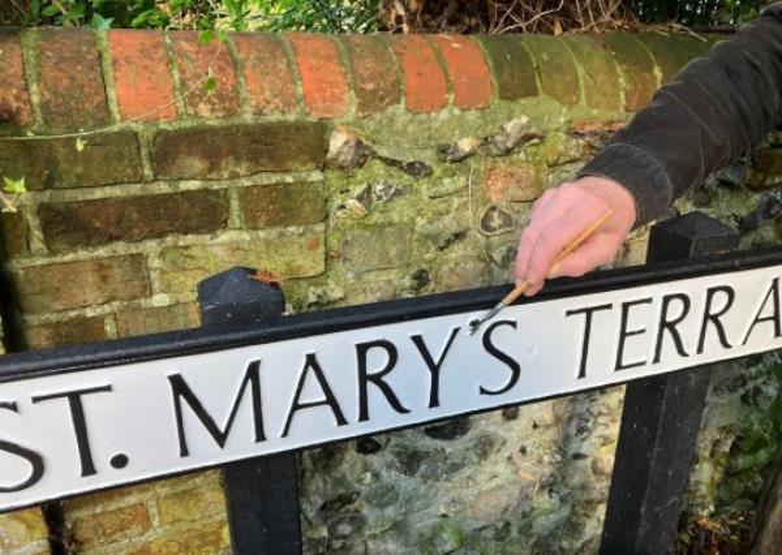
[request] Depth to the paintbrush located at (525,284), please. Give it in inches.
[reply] around 36.6 in
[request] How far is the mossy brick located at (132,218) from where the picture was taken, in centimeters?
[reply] around 114.3 cm
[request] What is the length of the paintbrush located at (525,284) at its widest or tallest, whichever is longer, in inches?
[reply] around 6.8 in
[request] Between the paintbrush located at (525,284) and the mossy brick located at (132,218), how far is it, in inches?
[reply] around 18.7 in
